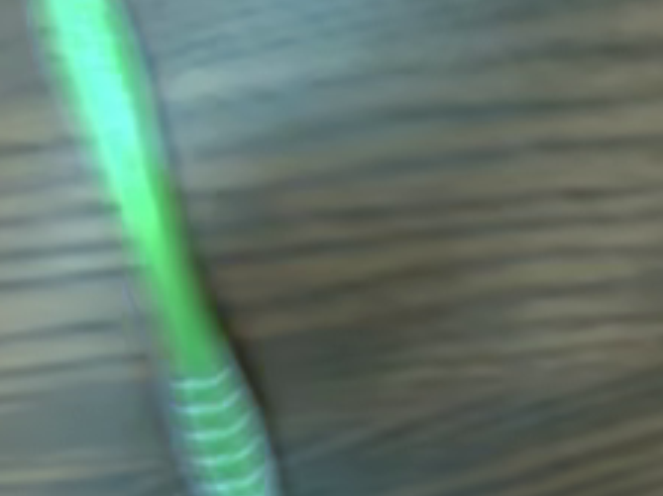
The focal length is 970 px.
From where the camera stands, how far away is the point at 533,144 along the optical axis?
186 mm

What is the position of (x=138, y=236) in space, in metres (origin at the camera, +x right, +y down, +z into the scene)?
(-0.037, -0.002, 0.184)

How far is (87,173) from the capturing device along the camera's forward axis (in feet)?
0.599

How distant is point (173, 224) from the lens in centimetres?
18.4

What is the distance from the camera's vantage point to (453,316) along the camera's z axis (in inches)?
7.43

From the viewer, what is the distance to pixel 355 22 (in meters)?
0.183

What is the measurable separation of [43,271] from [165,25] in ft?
0.172

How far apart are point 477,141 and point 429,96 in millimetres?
13

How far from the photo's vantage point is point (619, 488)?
19.4cm

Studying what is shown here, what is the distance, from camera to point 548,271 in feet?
0.620

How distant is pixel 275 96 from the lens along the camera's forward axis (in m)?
0.183

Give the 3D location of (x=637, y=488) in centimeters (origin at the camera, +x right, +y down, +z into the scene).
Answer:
(6.1, 4.8, 19.4)

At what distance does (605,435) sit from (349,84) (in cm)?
8.5

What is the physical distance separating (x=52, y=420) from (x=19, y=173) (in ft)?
0.158

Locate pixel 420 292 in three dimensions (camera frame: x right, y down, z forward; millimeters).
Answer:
(17, 9, 188)

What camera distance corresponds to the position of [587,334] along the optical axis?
190mm

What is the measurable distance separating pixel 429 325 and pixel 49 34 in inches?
3.60

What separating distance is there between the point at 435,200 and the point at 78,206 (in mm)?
68
